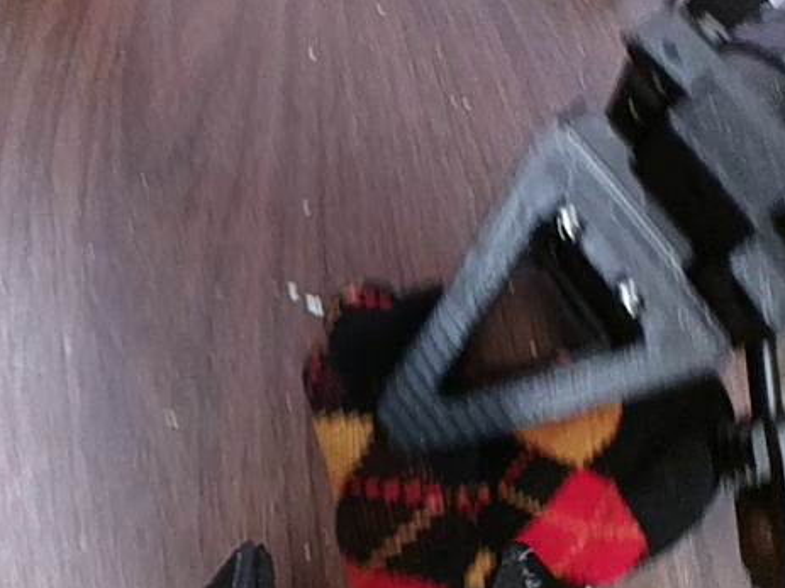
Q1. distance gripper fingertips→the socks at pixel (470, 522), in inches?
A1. The fingertips are 1.5 in from the socks at pixel (470, 522).

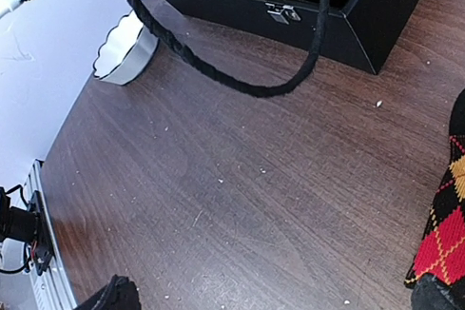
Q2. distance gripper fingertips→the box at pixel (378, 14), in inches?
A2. The fingertips are 8.2 in from the box at pixel (378, 14).

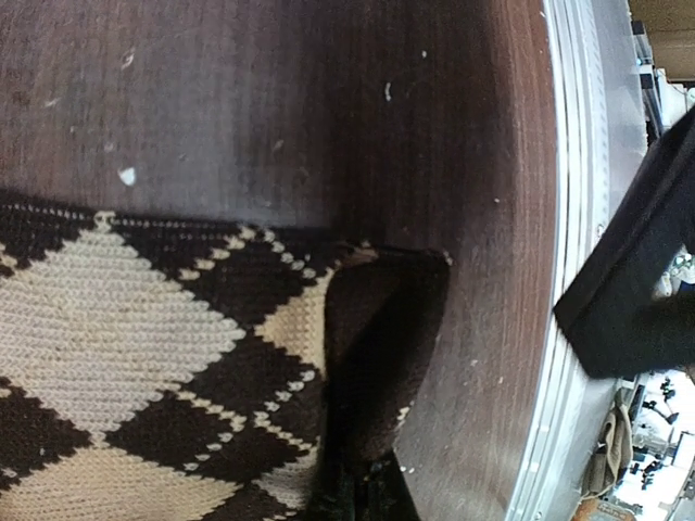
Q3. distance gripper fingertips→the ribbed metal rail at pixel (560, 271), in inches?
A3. The fingertips are 6.6 in from the ribbed metal rail at pixel (560, 271).

